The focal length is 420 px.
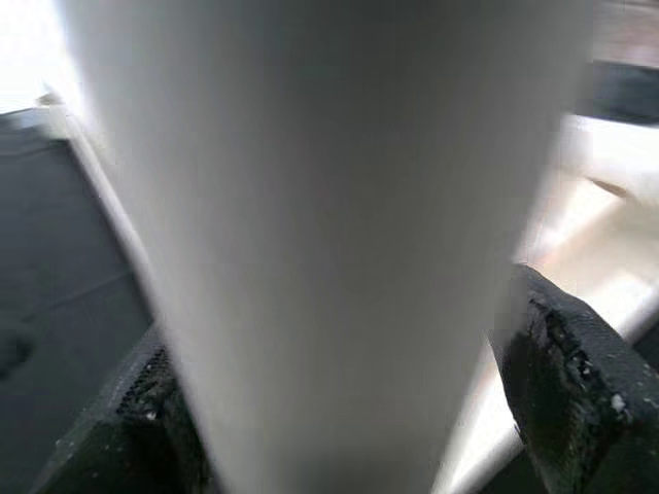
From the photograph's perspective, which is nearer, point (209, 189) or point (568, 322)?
point (209, 189)

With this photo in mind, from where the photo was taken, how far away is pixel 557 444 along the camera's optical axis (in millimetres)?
65

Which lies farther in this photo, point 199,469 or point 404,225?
point 199,469

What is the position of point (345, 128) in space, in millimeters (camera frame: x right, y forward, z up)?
(1, 39, 11)

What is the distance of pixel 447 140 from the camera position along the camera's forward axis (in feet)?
0.134

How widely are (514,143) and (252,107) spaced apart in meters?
0.028

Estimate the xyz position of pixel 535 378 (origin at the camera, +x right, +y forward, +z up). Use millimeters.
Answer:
(35, 70, -23)

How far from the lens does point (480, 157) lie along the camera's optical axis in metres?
0.043

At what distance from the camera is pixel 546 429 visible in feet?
0.221

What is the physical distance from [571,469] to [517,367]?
0.017 metres

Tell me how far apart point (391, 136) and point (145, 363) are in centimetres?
5.1

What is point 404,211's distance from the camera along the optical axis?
44mm

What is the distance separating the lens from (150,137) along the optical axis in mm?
44

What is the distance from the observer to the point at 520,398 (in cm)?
7.4

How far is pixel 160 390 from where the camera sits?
0.062 metres

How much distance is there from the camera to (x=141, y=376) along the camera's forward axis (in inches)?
2.49

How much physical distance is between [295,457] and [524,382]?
0.042 meters

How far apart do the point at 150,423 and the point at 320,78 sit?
53 mm

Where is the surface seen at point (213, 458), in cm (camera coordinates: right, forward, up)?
(-1.9, 6.8, -3.5)

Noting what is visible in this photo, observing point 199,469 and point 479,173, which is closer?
point 479,173
